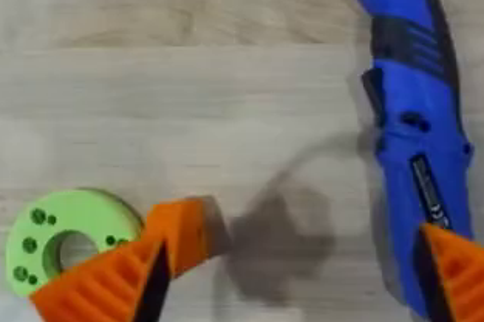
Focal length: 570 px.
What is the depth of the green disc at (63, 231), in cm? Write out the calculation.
Real size ≈ 8.3 cm
Endpoints: (6, 261), (121, 201)
Size in pixels = √((121 - 6)² + (261 - 201)²) = 130 px
Distance from the camera = focal length × real size / size in pixels = 570 × 8.3 / 130 = 36.4 cm
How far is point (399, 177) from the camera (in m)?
0.319
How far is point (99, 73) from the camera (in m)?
0.369
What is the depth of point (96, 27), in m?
0.368
